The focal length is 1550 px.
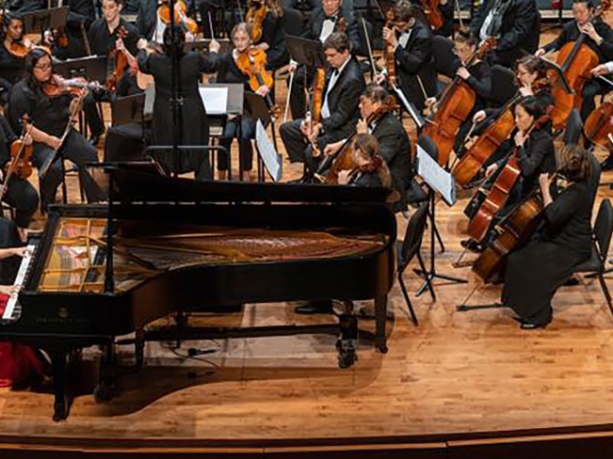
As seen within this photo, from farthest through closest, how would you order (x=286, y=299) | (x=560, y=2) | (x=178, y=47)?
(x=560, y=2)
(x=178, y=47)
(x=286, y=299)

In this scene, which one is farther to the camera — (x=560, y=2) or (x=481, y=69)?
(x=560, y=2)

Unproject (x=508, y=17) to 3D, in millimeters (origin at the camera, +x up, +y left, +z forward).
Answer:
(1709, -1618, 12573)

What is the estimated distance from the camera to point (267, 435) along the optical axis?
7937 millimetres

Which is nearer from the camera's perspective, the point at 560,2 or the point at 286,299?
the point at 286,299

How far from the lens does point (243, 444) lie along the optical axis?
7.19m

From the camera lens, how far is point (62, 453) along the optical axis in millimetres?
7115

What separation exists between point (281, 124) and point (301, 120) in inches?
27.2

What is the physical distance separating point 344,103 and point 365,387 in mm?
2718

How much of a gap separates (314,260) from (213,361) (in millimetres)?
1129

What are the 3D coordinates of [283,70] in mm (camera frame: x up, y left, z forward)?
(1495, 212, 14500)

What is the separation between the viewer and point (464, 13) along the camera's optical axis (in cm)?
1602

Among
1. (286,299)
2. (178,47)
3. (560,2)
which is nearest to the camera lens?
(286,299)

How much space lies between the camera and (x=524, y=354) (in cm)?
889

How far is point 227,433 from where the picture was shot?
7955 millimetres

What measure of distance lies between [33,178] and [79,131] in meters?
0.50

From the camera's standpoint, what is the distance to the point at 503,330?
921 centimetres

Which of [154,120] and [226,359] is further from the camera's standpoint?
[154,120]

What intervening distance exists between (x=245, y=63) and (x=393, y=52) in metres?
1.24

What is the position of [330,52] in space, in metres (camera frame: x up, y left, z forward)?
(1.21, -0.17, 10.61)

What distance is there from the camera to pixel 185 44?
1106 cm

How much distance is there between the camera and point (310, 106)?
435 inches

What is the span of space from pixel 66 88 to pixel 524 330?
3.63 meters
